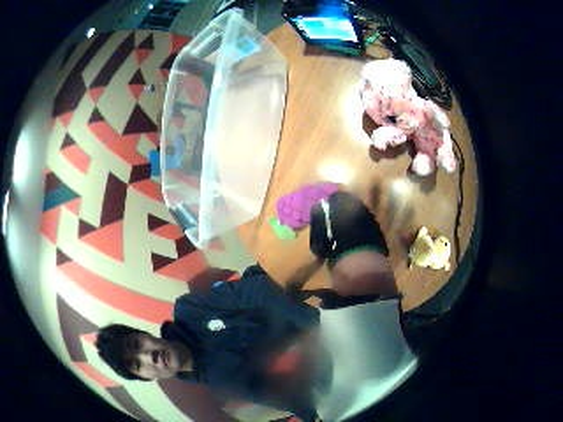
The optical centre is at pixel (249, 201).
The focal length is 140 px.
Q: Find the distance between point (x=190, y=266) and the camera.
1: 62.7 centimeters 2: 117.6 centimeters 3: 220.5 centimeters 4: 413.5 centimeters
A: 2
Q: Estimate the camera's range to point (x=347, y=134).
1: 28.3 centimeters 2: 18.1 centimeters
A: 2
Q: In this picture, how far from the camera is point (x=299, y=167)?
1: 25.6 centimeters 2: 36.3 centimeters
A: 1
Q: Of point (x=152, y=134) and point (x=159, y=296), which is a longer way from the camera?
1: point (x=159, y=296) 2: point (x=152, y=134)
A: 2
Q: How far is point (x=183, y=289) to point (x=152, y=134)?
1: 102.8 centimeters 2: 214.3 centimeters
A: 2
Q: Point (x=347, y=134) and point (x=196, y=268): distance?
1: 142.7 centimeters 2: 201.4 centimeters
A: 1
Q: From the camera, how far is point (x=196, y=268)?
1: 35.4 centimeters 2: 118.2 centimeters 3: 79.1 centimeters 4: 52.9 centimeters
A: 2
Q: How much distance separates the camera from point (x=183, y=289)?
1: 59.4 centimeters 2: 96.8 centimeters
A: 2
